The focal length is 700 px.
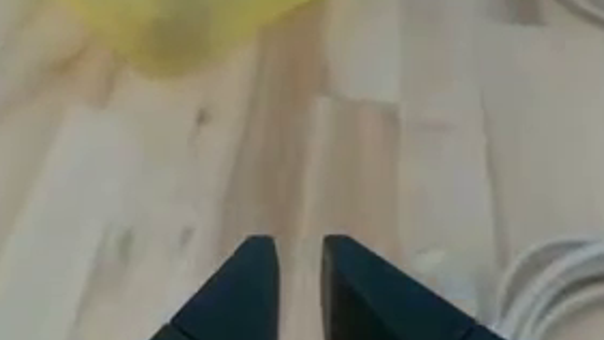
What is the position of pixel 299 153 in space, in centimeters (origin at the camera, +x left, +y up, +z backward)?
(0.2, 0.8, -35.6)

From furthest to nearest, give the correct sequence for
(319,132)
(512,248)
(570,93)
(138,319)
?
(570,93)
(319,132)
(512,248)
(138,319)

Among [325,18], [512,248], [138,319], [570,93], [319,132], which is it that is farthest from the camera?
[325,18]

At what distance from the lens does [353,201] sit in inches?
13.28

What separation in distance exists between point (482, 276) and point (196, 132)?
15.7cm

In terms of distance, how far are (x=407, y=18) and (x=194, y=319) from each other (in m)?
0.385

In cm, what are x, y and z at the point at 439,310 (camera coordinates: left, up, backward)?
(-1.5, -1.6, -8.1)

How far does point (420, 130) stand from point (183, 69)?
0.442 ft

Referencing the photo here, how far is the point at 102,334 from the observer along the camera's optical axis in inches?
11.13

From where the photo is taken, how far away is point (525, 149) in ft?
1.200

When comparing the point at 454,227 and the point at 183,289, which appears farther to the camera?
the point at 454,227

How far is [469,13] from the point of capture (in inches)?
17.42

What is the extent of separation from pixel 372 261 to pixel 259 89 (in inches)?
11.62

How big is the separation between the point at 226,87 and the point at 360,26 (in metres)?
0.097

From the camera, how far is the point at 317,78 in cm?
39.5

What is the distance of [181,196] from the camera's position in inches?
13.08

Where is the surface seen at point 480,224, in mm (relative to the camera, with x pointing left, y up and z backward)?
(-82, -25, -332)

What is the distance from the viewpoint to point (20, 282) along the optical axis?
296mm

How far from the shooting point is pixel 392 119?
1.230 ft

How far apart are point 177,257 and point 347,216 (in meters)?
0.081

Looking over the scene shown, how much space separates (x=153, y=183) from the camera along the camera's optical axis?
1.107 ft

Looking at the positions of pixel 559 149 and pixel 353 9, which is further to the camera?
pixel 353 9
